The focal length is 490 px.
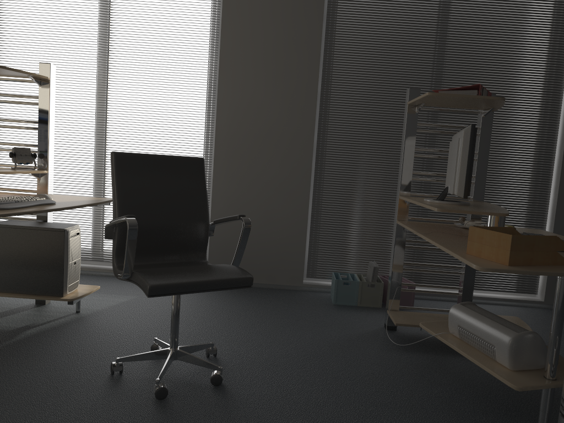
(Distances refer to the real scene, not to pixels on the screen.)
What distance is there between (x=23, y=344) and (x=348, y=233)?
98.0 inches

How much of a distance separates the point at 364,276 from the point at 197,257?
1936 mm

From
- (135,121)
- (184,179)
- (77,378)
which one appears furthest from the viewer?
(135,121)

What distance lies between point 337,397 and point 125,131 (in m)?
2.79

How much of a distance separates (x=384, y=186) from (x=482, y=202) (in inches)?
43.3

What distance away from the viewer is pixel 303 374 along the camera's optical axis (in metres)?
2.46

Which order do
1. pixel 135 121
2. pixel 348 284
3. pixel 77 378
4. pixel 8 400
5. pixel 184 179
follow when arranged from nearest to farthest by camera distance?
pixel 8 400
pixel 77 378
pixel 184 179
pixel 348 284
pixel 135 121

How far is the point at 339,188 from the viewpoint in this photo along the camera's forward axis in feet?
13.3

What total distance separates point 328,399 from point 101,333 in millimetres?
1388

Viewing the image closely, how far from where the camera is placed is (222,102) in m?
3.92

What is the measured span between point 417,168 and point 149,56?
237 cm

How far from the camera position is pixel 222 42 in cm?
387

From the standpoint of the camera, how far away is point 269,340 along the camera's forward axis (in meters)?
2.89

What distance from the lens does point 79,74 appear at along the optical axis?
410 cm

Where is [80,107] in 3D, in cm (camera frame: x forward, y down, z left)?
(412, -88, 170)

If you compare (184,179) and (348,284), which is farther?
(348,284)

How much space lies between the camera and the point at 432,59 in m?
3.92

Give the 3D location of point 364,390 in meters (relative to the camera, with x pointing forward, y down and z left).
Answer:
(2.33, 0.85, -0.39)

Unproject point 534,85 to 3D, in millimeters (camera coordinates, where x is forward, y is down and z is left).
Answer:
(3933, -1018, -2033)

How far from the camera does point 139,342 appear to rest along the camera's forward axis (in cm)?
271

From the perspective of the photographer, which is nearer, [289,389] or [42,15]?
[289,389]

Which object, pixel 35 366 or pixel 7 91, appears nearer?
pixel 35 366

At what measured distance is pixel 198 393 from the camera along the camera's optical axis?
2185mm
